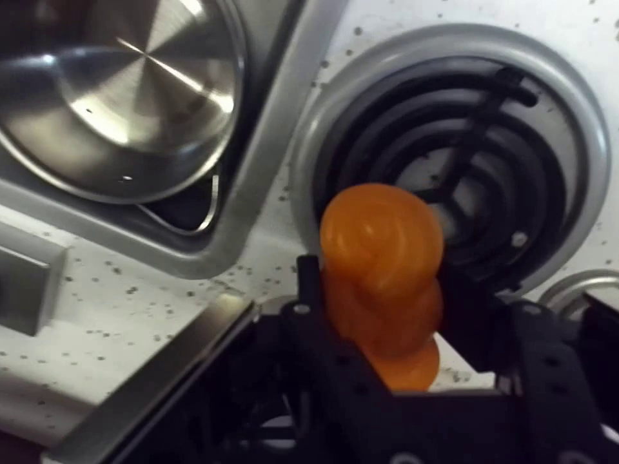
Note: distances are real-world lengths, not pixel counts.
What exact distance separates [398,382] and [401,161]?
91 mm

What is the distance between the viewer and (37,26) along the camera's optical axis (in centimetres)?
20.3

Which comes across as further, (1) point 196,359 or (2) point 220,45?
(2) point 220,45

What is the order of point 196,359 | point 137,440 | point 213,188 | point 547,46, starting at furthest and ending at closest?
1. point 213,188
2. point 547,46
3. point 196,359
4. point 137,440

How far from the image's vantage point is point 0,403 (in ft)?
1.006

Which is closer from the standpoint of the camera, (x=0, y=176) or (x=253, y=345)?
(x=253, y=345)

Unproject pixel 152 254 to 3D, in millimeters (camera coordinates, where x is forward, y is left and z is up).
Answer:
(239, 80, -11)

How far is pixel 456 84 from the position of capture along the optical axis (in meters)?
0.188

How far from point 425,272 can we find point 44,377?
0.260 metres

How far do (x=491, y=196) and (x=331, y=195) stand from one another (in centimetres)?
6.8

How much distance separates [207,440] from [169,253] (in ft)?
0.494

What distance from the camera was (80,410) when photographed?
30.3 centimetres

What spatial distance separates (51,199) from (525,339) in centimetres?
21.9

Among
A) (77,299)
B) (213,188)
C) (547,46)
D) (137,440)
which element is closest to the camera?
(137,440)

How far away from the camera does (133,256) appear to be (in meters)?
0.241

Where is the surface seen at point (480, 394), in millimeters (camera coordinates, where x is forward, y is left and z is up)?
(97, -35, -33)

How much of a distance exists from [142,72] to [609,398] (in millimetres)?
206

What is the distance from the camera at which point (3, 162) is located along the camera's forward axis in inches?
8.96

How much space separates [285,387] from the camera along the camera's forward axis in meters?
0.121

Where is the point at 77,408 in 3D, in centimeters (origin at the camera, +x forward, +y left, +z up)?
(30.2, 15.0, -11.5)

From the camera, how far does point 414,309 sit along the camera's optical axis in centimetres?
15.3

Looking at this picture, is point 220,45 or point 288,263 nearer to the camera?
point 220,45

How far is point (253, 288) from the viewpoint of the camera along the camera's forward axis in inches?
9.87
